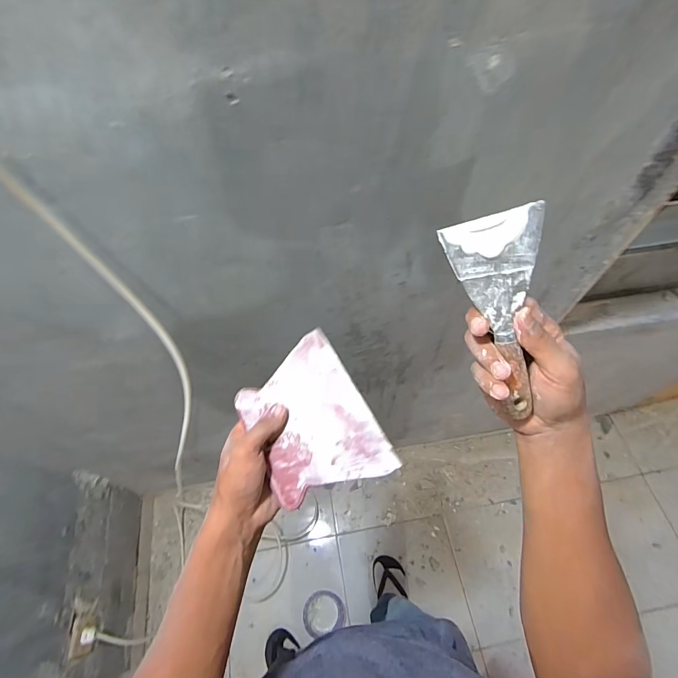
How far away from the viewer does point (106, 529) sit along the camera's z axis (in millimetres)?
1110

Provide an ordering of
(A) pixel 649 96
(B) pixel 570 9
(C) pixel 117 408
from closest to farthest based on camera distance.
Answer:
(B) pixel 570 9, (A) pixel 649 96, (C) pixel 117 408

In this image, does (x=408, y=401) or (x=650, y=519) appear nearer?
(x=408, y=401)

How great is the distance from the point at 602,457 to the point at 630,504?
181 millimetres

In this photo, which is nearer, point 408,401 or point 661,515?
point 408,401

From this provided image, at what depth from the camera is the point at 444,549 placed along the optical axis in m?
1.296

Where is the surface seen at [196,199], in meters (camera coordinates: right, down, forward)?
(-0.144, -0.141, 0.373)

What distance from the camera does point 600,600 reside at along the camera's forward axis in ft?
0.956

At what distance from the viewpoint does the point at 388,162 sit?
1.224 ft

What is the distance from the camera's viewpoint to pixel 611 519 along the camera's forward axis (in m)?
1.383

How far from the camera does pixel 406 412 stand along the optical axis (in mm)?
1011

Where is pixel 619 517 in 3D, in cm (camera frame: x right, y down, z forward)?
(106.1, 67.4, 136.1)

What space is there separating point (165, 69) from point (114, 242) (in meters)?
0.194

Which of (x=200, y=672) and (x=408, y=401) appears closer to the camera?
(x=200, y=672)

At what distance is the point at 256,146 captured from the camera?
336mm

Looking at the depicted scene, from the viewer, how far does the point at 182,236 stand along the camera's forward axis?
16.18 inches

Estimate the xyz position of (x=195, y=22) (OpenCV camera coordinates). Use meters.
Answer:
(-0.099, -0.218, 0.256)

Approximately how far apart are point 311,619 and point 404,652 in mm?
971

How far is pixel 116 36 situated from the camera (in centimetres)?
25.5

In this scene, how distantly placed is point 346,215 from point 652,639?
1.765 metres

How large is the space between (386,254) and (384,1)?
0.266 meters

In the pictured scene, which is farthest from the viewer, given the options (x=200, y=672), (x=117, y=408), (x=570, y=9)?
(x=117, y=408)

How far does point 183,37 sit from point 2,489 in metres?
0.924
